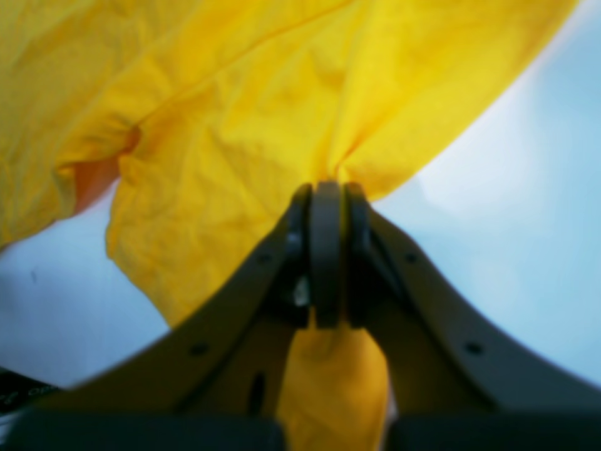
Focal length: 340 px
**5 centimetres: is the surface at (521, 287) farther than that from the camera? True or false?**
True.

**Tell me how far into the scene the surface at (308, 238) sits, measured from the camera. No need to be exact. Reply in plain English.**
About 9 centimetres.

**What's the camera depth reading for the surface at (379, 263)? No need to be exact. Reply in plain English.**
I'd estimate 8 centimetres.

**Quick one: depth of the surface at (333, 294)? No need to be exact. Reply in plain English.**
It's about 9 centimetres away.

**From the camera, how far is the surface at (256, 275)? No need to be exact. Reply in plain English.**
It's about 8 centimetres away.

**how far away is the surface at (283, 233) from the camera in this shot
No need to be exact. Reply in plain English.**
It's about 9 centimetres away.

**Tell me the distance from the viewpoint to the surface at (405, 356). No need to be exact. Reply in plain English.**
Depth: 7 centimetres.

